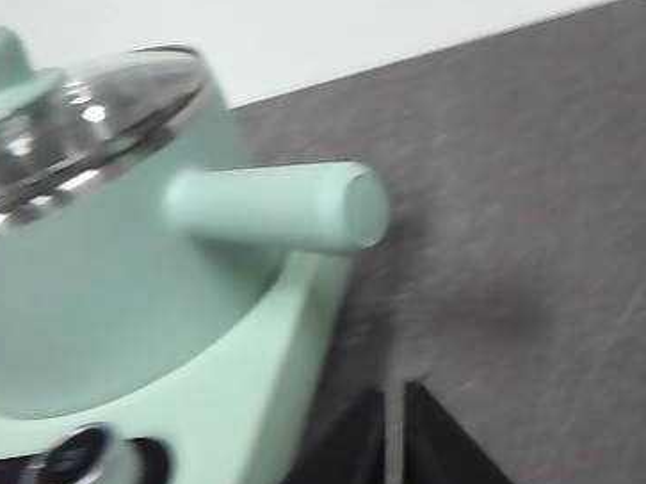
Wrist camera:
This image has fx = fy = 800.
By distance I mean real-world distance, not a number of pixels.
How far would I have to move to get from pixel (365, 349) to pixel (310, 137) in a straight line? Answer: 292 mm.
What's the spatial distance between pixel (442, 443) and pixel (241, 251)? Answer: 237 mm.
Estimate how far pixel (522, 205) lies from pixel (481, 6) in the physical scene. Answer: 314 mm.
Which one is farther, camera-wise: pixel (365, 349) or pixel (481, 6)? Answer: Pixel (481, 6).
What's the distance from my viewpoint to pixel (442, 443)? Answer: 99 mm.
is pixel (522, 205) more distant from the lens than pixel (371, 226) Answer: Yes.
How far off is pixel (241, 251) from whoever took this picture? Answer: 330 mm.
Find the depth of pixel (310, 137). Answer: 639 mm.
